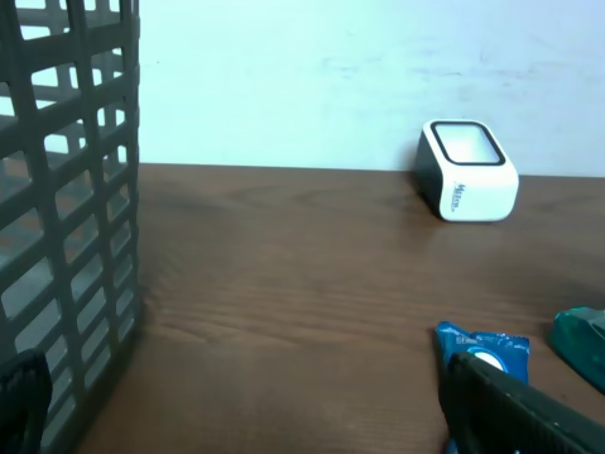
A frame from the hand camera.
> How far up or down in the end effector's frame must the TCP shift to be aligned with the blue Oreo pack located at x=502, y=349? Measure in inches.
down 5.1
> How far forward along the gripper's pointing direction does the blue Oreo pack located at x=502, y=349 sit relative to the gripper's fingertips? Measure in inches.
5.9
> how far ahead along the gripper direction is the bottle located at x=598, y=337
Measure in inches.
6.1
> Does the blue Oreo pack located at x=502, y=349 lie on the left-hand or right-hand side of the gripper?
right
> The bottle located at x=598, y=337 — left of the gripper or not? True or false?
false
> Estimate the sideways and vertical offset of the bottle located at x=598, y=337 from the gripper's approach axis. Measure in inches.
right 9.9, down 4.9
